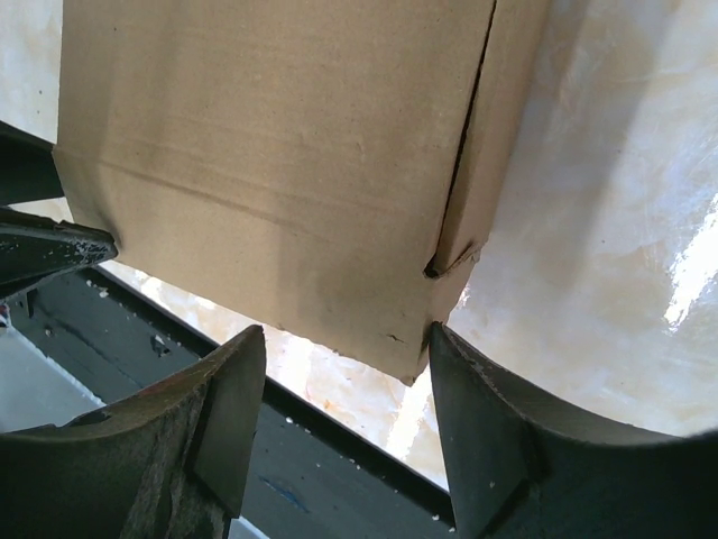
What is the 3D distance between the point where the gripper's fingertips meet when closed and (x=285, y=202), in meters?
0.049

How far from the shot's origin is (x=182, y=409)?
7.8 cm

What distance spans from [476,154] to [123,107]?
138mm

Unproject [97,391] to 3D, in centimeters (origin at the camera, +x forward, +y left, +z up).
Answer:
(38.7, 23.3, -10.5)

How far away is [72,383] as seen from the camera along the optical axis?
0.411 metres

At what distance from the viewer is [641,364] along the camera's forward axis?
0.165 m

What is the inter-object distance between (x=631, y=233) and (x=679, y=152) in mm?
29

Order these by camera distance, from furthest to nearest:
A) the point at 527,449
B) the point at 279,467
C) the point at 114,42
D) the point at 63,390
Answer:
the point at 63,390 > the point at 279,467 > the point at 114,42 > the point at 527,449

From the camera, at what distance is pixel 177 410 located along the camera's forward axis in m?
0.077

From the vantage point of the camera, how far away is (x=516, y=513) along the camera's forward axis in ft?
0.235

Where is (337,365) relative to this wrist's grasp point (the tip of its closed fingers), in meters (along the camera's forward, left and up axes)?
(0.094, 0.008, -0.031)

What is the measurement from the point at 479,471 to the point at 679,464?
0.182ft

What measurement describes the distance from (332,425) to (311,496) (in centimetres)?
5.9

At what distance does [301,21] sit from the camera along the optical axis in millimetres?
131

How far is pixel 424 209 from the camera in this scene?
0.422ft

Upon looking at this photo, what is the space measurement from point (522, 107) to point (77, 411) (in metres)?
0.471

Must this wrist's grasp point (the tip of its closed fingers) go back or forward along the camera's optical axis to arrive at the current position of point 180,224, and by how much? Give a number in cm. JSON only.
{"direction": "forward", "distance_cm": 2.8}

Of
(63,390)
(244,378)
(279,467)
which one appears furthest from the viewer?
(63,390)

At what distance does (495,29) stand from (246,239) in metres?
0.106

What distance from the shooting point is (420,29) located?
115 mm

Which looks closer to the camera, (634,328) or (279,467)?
(634,328)

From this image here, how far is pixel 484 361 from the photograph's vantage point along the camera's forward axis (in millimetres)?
109

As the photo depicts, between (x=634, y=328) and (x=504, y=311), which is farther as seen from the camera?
(x=504, y=311)

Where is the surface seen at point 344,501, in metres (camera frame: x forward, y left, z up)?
(0.272, 0.009, -0.142)

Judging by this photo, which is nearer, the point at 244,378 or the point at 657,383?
the point at 244,378

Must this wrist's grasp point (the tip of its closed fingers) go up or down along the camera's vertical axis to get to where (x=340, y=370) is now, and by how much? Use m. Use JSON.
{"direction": "down", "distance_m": 0.033}

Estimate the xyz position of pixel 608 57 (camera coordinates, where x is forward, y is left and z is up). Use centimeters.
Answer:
(14.1, -8.1, 7.0)
